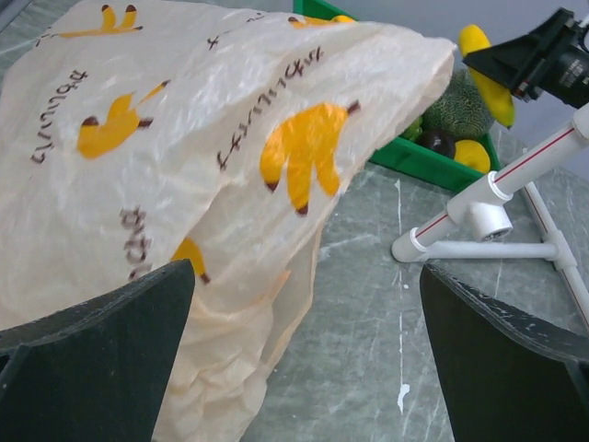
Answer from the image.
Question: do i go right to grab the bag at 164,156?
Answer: Nope.

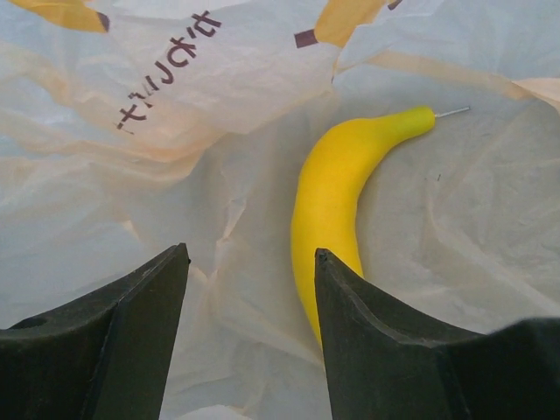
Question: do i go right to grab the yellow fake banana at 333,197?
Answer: Yep.

